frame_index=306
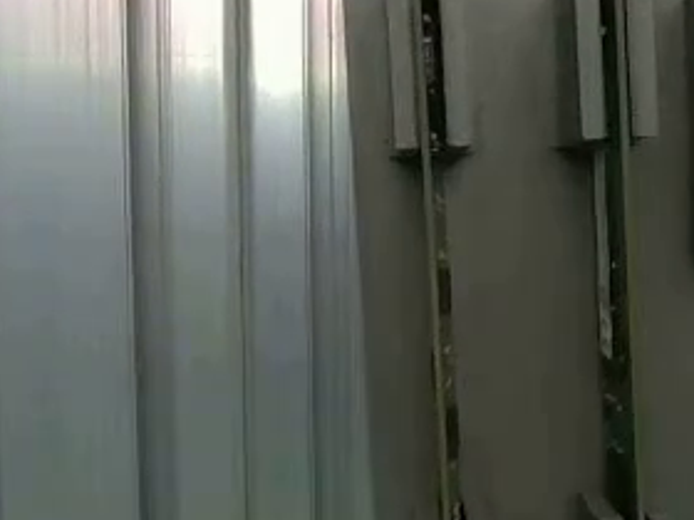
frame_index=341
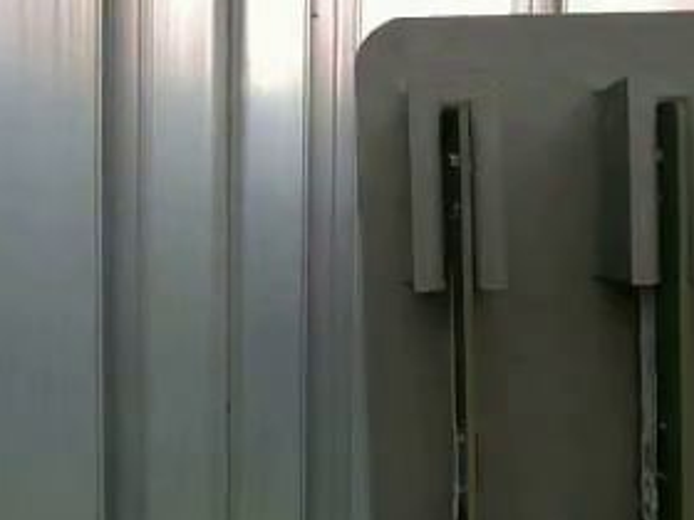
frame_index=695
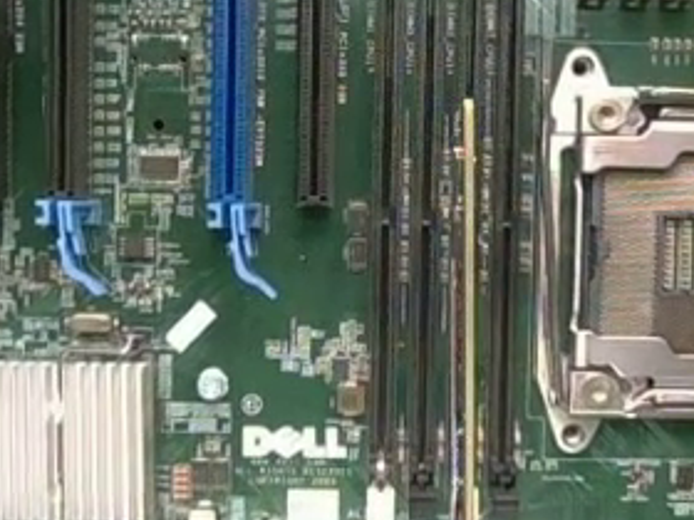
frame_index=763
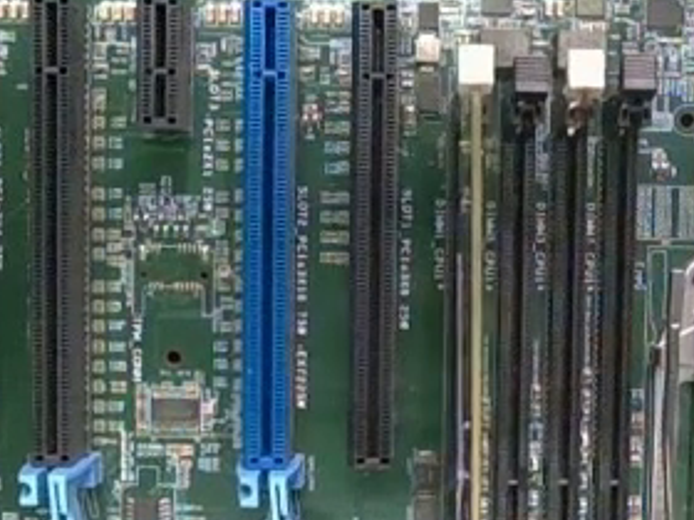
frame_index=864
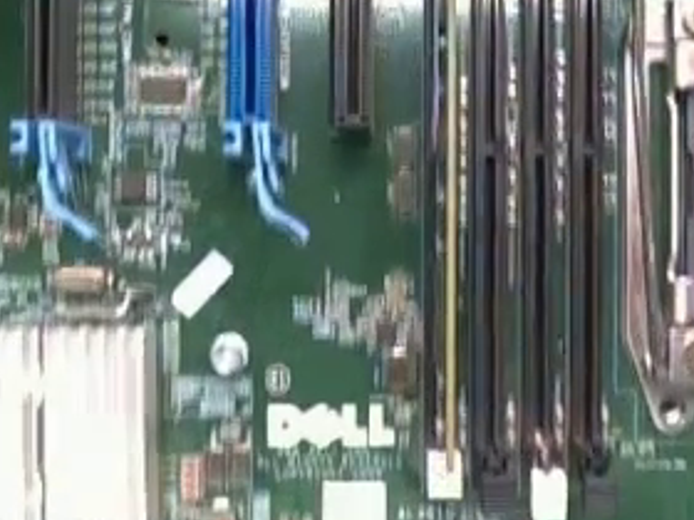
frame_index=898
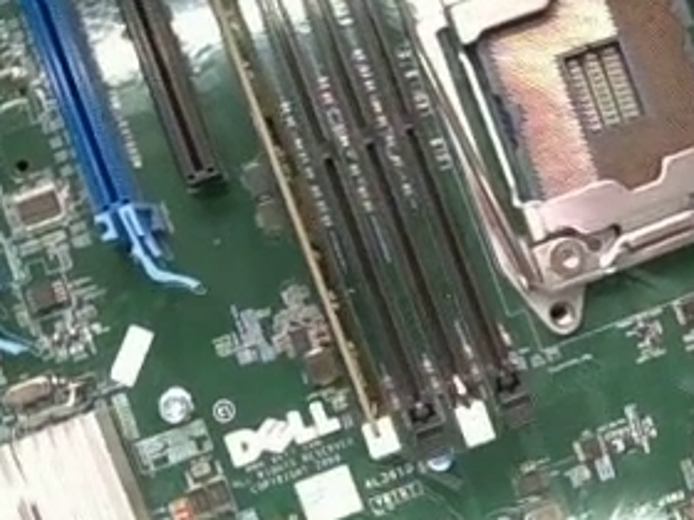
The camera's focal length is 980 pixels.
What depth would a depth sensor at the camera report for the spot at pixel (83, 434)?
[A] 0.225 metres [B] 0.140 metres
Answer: A
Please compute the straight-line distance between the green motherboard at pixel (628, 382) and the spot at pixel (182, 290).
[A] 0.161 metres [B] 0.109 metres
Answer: B
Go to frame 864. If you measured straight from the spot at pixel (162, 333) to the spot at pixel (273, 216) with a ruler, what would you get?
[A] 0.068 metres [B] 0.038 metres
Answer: B
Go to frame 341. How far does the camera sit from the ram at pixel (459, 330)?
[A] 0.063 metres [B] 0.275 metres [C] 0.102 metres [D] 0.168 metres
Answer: D
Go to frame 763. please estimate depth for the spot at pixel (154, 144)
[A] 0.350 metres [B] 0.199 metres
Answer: B
